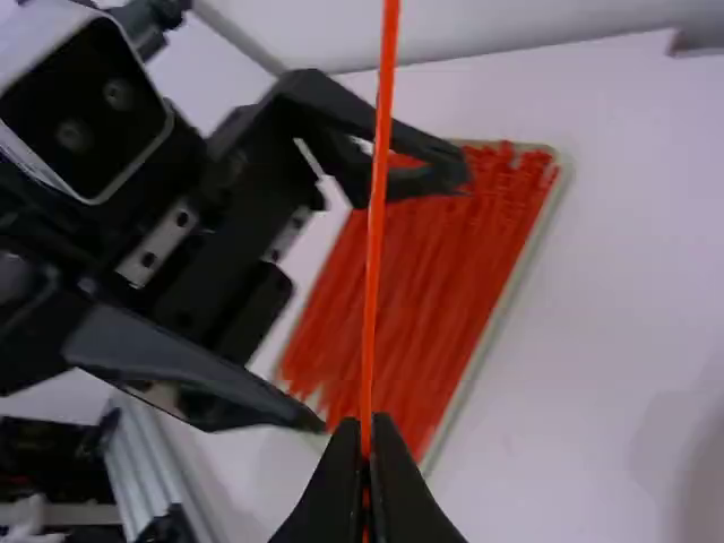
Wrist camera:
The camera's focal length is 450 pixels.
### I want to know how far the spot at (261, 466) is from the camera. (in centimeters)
53.9

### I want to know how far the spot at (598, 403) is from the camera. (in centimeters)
31.4

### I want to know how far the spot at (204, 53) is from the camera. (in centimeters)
79.6

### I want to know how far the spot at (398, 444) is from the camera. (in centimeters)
7.7

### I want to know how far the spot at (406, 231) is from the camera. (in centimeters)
49.3

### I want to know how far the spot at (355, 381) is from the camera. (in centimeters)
47.2

